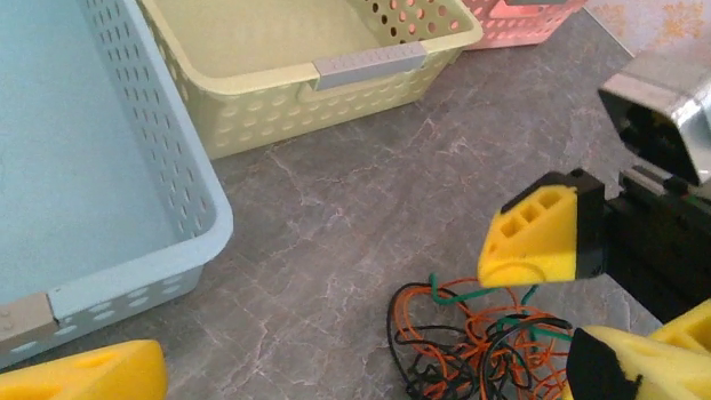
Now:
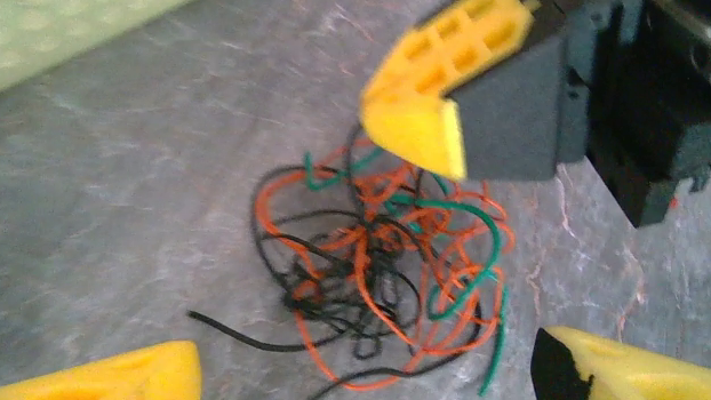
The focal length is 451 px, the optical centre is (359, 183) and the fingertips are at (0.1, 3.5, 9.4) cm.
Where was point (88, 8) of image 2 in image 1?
[321, 110]
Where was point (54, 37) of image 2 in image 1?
[294, 122]
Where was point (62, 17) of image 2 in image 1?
[306, 112]
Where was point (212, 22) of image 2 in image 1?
[378, 132]
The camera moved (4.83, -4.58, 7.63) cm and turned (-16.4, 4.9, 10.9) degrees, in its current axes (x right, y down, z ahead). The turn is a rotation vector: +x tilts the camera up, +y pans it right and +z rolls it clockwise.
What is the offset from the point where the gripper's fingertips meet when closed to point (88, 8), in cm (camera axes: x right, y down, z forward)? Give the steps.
In image 1: (321, 110)
Lens distortion: small
With the camera's turn undone = (321, 110) rotated by (16.4, -4.9, -10.9) degrees = (249, -20)
Shift in x = 249 - 88 = 161 px
Pixels from centre = 249 - 359 = -110 px
Depth = (focal length * move right - pixels from centre * move ahead) / shift = (451 * 4.83 - (-110) * 7.63) / 161 = (2178.33 - (-839.3)) / 161 = 3017.63 / 161 = 18.7 cm
Right of the camera = (x - centre x) * depth / focal length = (88 - 359) * 18.7 / 451 = -11.2 cm
Down from the camera = (y - centre y) * depth / focal length = (8 - 183) * 18.7 / 451 = -7.3 cm
Offset = (right, down, depth) - fingertips = (-11.2, -7.3, 18.7) - (0.1, 3.5, 9.4) = (-11.3, -10.8, 9.3) cm
Would the fingertips close on that exact spot? no
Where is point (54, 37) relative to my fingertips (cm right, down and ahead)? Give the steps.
In image 1: (294, 122)
Lens distortion: small
With the camera's turn undone = (294, 122) rotated by (16.4, -4.9, -10.9) degrees = (222, -1)
Shift in x = 222 - 54 = 168 px
Pixels from centre = 222 - 359 = -137 px
Depth = (focal length * move right - pixels from centre * move ahead) / shift = (451 * 4.83 - (-137) * 7.63) / 168 = (2178.33 - (-1045.31)) / 168 = 3223.64 / 168 = 19.2 cm
Right of the camera = (x - centre x) * depth / focal length = (54 - 359) * 19.2 / 451 = -13.0 cm
Down from the camera = (y - centre y) * depth / focal length = (37 - 183) * 19.2 / 451 = -6.2 cm
Offset = (right, down, depth) - fingertips = (-13.0, -6.2, 19.2) - (0.1, 3.5, 9.4) = (-13.1, -9.7, 9.8) cm
Would the fingertips close on that exact spot? no
